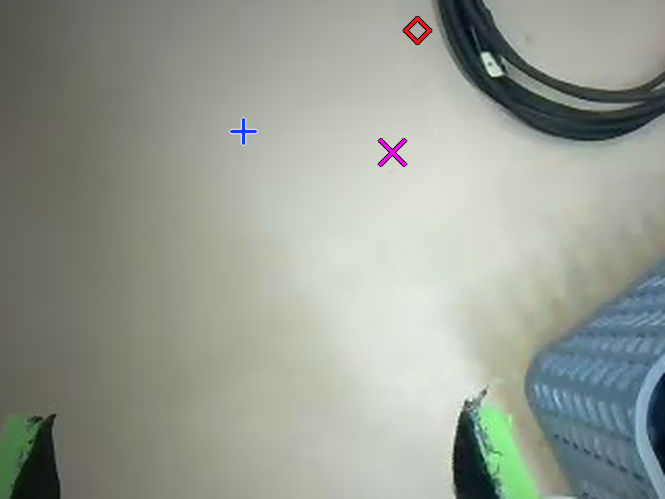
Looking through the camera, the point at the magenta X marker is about 13.5 inches away.
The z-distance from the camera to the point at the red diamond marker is 13.7 inches.
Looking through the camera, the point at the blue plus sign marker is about 13.2 inches away.
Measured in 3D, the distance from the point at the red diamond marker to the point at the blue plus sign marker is 3.8 inches.
